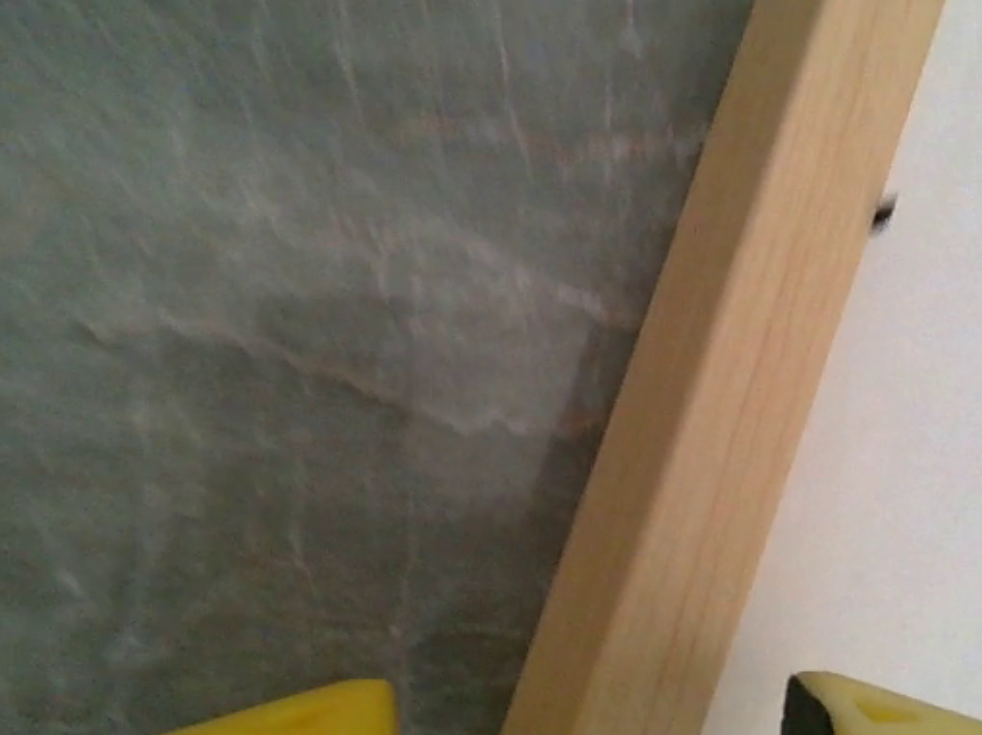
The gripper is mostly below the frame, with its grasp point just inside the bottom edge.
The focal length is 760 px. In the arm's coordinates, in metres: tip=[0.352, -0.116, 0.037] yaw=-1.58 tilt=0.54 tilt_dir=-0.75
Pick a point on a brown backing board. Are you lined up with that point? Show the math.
Brown backing board: at (649, 595)
Going straight down, the gripper lands at: (572, 699)
Offset right in the image ≈ 0.010 m
Offset up in the image ≈ 0.013 m
Image right, in the arm's axes = (cos(yaw), sin(yaw)) = (cos(-1.58), sin(-1.58)) = (-0.009, -1.000)
Image up, in the arm's axes = (-sin(yaw), cos(yaw)) = (1.000, -0.009)
Move = offset right · image right + offset up · image up = 0.010 · (-0.009, -1.000) + 0.013 · (1.000, -0.009) = (0.013, -0.010) m
Goal = tip + move = (0.352, -0.116) + (0.013, -0.010) = (0.365, -0.126) m
Length of the move = √(0.013² + (-0.010)²) = 0.016 m
Lined up (within 0.02 m)? 0.016 < 0.02, so yes
